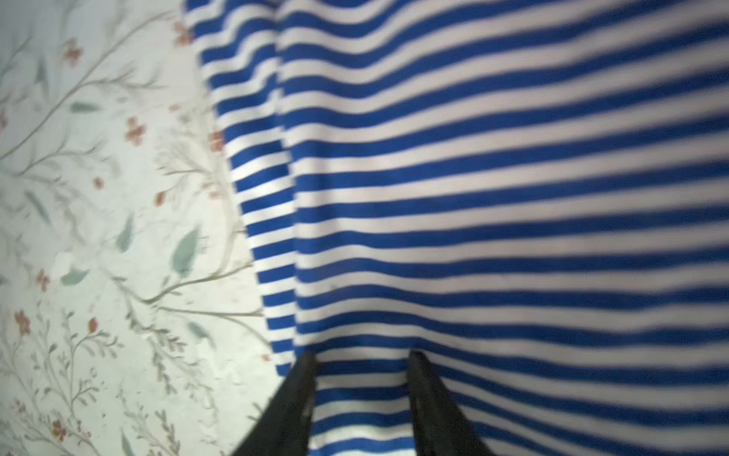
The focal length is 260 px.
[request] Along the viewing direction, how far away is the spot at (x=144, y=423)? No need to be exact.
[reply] 0.15 m.
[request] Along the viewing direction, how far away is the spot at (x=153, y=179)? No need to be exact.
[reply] 0.13 m.
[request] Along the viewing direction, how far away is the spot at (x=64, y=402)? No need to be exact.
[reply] 0.18 m.
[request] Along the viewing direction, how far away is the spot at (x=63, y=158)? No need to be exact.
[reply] 0.15 m.
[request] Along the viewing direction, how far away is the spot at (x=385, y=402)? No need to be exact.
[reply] 0.10 m.
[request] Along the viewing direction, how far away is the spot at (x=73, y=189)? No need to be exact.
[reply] 0.15 m.
